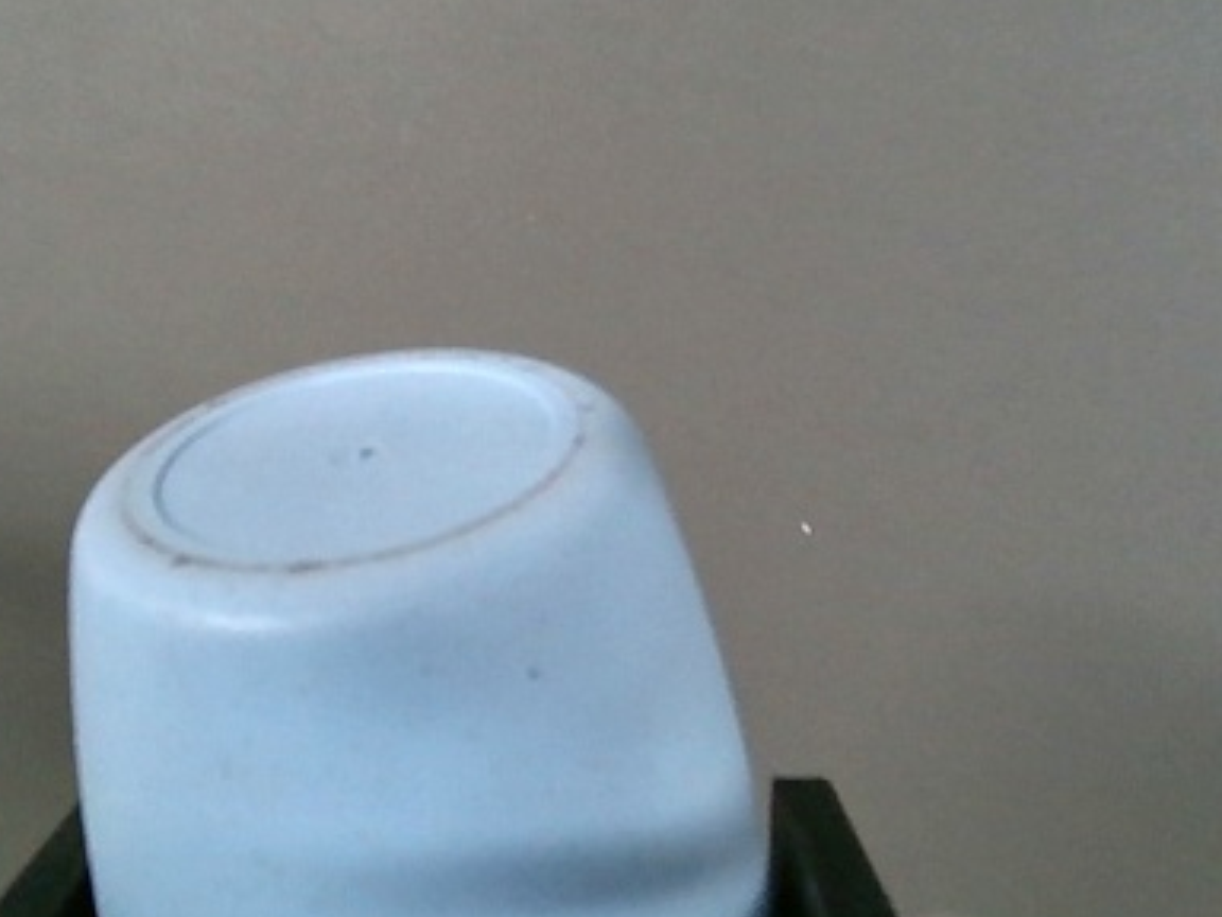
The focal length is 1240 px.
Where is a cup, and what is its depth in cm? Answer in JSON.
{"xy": [424, 819], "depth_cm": 11.1}
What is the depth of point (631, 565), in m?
0.122
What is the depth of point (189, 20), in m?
0.438
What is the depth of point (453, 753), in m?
0.111
